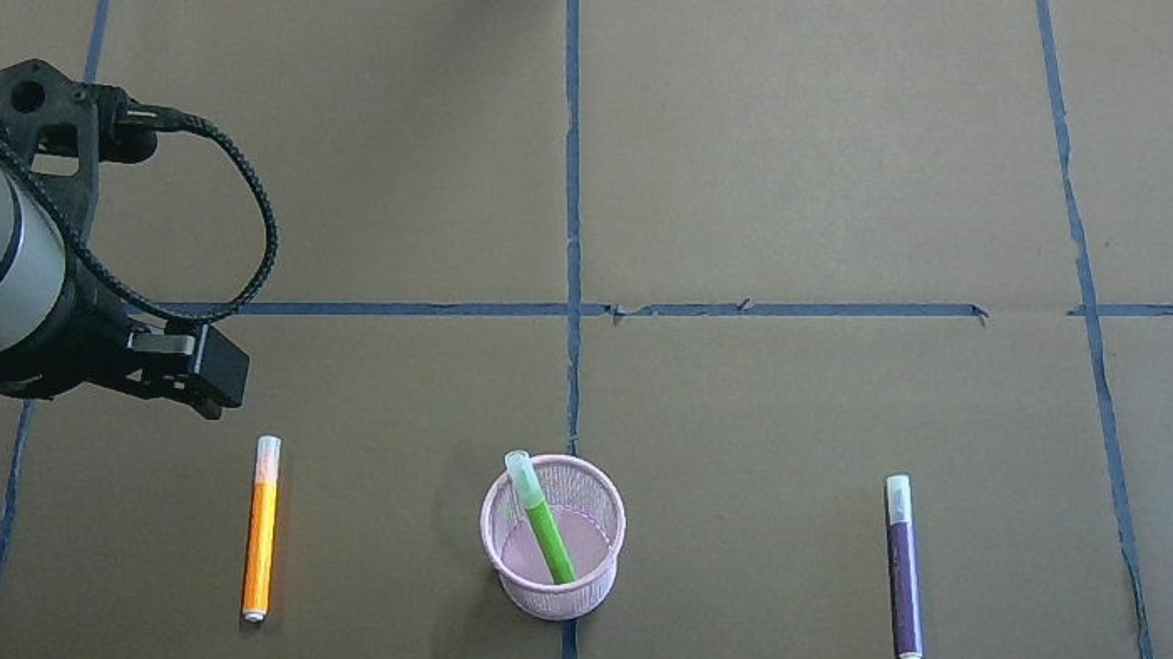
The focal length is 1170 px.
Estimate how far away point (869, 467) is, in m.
0.855
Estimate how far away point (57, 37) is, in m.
0.983
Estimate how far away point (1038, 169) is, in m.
0.942
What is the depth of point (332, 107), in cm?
96.2
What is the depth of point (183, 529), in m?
0.831
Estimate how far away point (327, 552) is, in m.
0.828
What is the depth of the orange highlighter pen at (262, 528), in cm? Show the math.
Opposite edges: (253, 622), (272, 433)
Physical span ≈ 13.7 cm
Apparent span = √((272 - 253)² + (622 - 433)²) = 190 px
Depth = focal length × physical span / apparent span = 1170 × 13.7 / 190 = 84.4 cm
